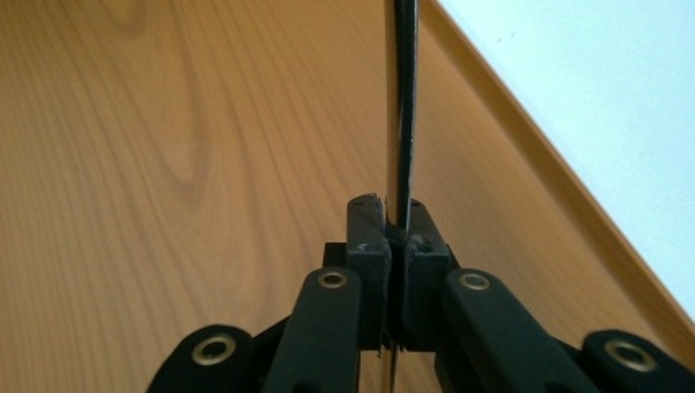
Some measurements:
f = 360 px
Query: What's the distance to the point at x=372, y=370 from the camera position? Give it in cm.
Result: 11 cm
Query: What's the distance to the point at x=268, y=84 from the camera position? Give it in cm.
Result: 17 cm
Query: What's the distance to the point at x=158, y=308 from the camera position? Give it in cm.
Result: 13 cm
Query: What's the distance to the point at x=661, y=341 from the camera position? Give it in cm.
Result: 13 cm
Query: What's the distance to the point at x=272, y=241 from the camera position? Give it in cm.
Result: 14 cm
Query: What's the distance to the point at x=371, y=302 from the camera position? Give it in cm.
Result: 7 cm
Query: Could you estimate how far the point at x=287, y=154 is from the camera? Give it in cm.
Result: 16 cm
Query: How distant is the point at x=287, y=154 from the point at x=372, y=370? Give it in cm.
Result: 9 cm
